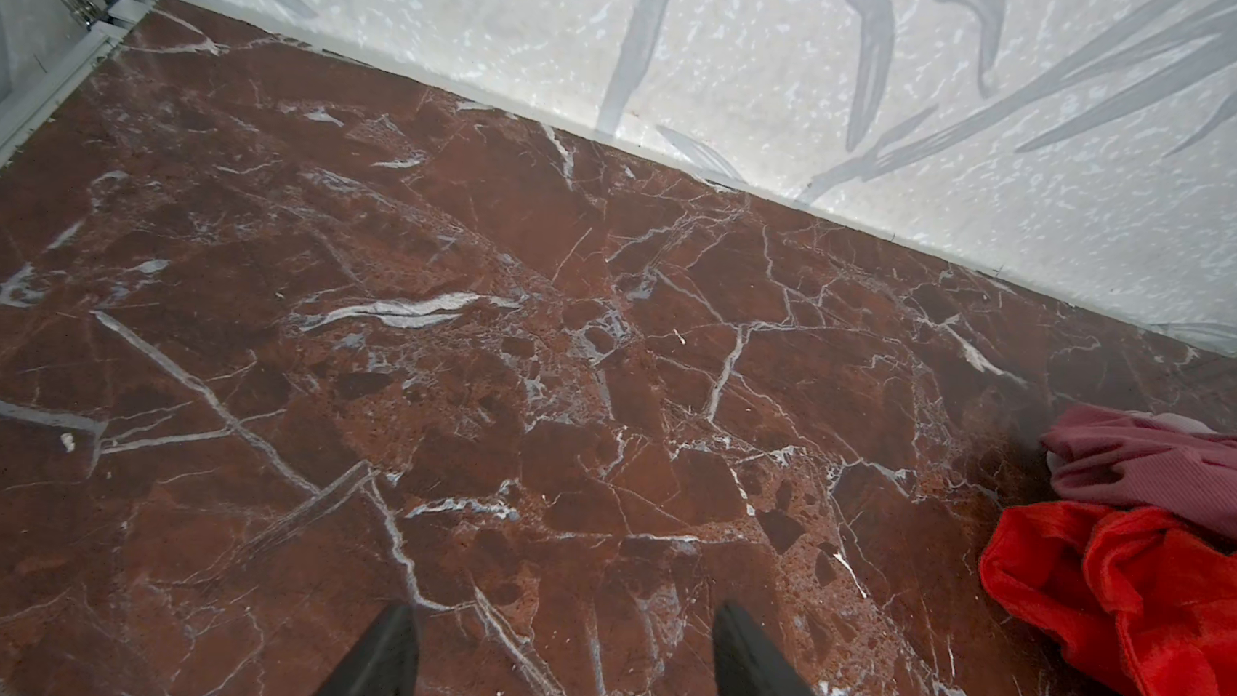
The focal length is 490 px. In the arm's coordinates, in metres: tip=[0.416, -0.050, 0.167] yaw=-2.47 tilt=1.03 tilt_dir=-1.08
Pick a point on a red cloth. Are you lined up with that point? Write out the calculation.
Red cloth: pixel (1134, 638)
Spot straight below the gripper: (470, 653)
Gap right in the picture: about 0.361 m
Gap up in the picture: about 0.004 m
Picture right, in the arm's axes = (cos(yaw), sin(yaw)) = (cos(-2.47), sin(-2.47)) = (-0.783, -0.622)
Picture up, in the arm's axes = (-sin(yaw), cos(yaw)) = (0.622, -0.783)
Move = gap right * picture right + gap up * picture up = 0.361 * (-0.783, -0.622) + 0.004 * (0.622, -0.783) = (-0.280, -0.228) m
Goal = tip + move = (0.416, -0.050) + (-0.280, -0.228) = (0.136, -0.278) m
Length of the move = sqrt((-0.280)^2 + (-0.228)^2) = 0.361 m
Lined up (within 0.02 m)? 0.361 >= 0.02, so no
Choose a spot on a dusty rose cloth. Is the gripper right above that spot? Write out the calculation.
Dusty rose cloth: pixel (1134, 462)
Spot straight below the gripper: (470, 653)
Gap right in the picture: about 0.400 m
Gap up in the picture: about 0.096 m
Picture right, in the arm's axes = (cos(yaw), sin(yaw)) = (cos(-2.47), sin(-2.47)) = (-0.783, -0.622)
Picture up, in the arm's axes = (-sin(yaw), cos(yaw)) = (0.622, -0.783)
Move = gap right * picture right + gap up * picture up = 0.400 * (-0.783, -0.622) + 0.096 * (0.622, -0.783) = (-0.253, -0.324) m
Goal = tip + move = (0.416, -0.050) + (-0.253, -0.324) = (0.163, -0.374) m
Length of the move = sqrt((-0.253)^2 + (-0.324)^2) = 0.411 m
Lined up (within 0.02 m)? 0.411 >= 0.02, so no
